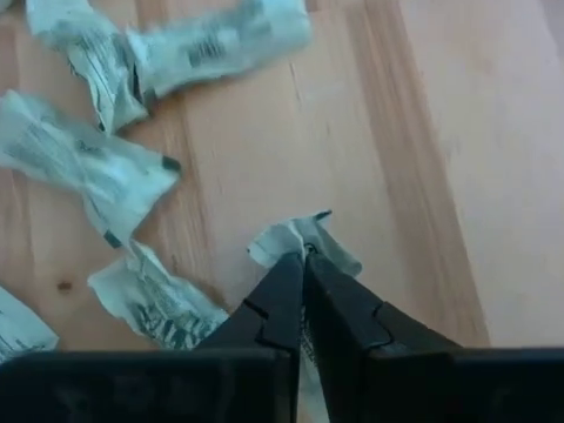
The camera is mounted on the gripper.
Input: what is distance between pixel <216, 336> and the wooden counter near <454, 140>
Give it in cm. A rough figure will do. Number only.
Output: 9
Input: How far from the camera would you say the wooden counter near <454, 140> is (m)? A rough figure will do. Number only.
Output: 0.12
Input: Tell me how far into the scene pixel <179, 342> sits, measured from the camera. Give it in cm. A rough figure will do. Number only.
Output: 11
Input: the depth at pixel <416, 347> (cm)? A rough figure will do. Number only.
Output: 6
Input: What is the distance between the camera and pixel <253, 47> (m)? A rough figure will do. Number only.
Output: 0.12
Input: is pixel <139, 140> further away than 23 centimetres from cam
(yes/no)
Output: No
